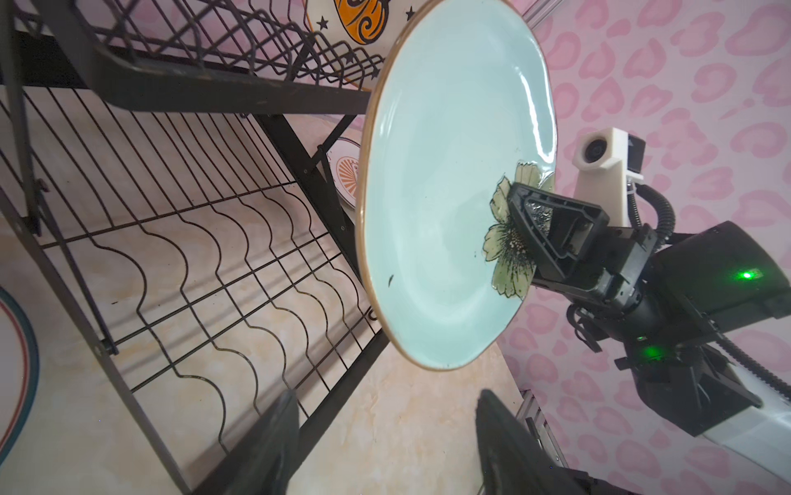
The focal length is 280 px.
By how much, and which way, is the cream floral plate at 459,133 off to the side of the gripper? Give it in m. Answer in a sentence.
For the fingers to line up with the cream floral plate at 459,133, the hand should shift 0.044 metres right.
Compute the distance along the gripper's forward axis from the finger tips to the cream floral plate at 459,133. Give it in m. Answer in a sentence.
The gripper's remaining advance to be level with the cream floral plate at 459,133 is 0.104 metres.
